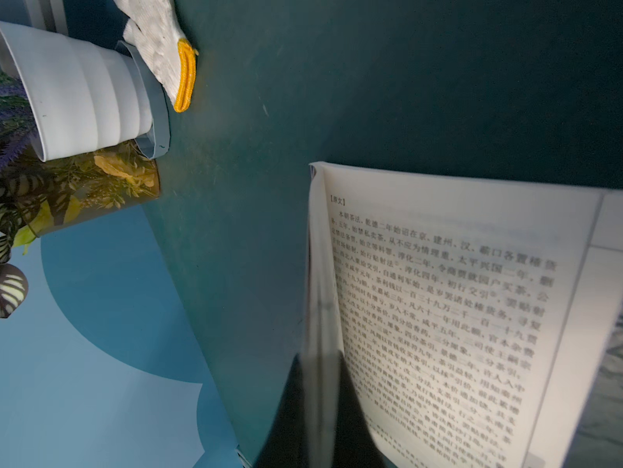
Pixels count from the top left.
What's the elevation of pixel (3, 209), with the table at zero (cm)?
Its height is 18.0 cm.

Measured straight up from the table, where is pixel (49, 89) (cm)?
Its height is 10.3 cm.

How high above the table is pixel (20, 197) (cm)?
Its height is 16.2 cm.

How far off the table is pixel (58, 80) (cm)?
It's 9.4 cm up.

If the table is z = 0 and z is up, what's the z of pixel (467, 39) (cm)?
Its height is 0.0 cm.

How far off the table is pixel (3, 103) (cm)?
Its height is 13.9 cm.

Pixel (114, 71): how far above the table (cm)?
It's 4.2 cm up.

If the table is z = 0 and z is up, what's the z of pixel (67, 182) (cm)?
Its height is 11.4 cm.

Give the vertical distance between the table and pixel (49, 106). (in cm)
It's 10.7 cm up.

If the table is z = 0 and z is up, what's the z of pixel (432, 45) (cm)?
It's 0.0 cm up.

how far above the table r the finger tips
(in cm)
The drop is 7.1 cm.

